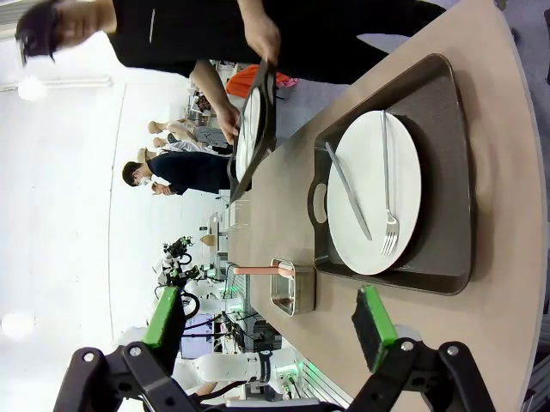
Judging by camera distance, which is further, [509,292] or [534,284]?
[509,292]

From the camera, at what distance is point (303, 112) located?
3069 mm

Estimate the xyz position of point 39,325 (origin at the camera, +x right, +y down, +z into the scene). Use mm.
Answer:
(-3701, 1783, 3622)

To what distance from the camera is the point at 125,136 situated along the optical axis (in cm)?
418.0

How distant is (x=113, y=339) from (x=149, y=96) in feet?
12.342

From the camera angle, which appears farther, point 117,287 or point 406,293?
point 117,287

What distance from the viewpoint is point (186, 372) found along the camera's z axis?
1016 millimetres

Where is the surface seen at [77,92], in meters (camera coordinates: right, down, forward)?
(-3.074, -1.854, 3.897)

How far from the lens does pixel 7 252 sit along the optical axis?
3.491 metres

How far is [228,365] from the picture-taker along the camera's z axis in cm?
103.5

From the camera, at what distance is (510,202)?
0.836 ft

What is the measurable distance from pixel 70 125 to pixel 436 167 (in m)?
5.002

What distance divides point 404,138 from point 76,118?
4935 mm

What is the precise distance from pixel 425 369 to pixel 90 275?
15.983 ft

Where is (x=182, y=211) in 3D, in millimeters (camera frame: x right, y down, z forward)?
(-1381, -2, 4471)

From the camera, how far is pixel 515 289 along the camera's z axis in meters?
0.241

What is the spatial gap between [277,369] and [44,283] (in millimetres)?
4421

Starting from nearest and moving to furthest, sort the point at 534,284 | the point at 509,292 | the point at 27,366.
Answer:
the point at 534,284 → the point at 509,292 → the point at 27,366

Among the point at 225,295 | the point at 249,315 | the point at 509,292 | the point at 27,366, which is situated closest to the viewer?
the point at 509,292

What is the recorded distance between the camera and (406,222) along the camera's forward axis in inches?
15.55

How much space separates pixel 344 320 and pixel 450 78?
456 millimetres

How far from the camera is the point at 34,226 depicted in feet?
12.121

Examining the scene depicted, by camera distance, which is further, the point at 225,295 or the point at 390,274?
the point at 225,295
